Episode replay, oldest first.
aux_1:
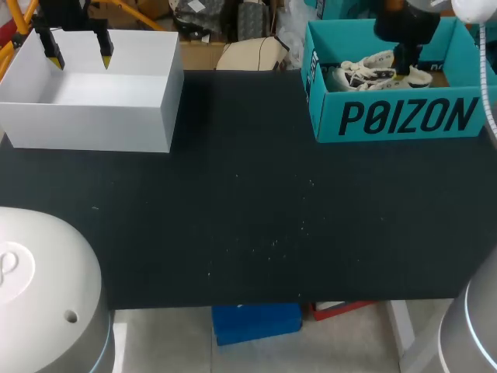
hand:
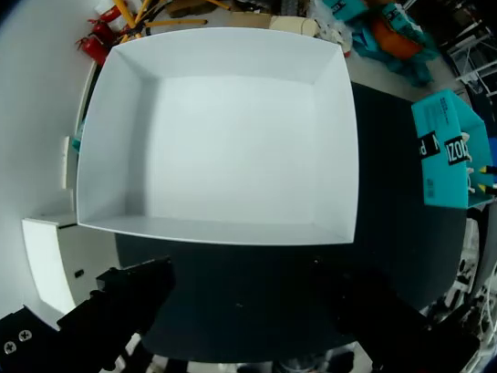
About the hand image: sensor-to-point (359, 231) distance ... 14.0 in
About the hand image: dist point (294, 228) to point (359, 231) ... 6.6 in
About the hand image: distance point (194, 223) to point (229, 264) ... 4.2 in
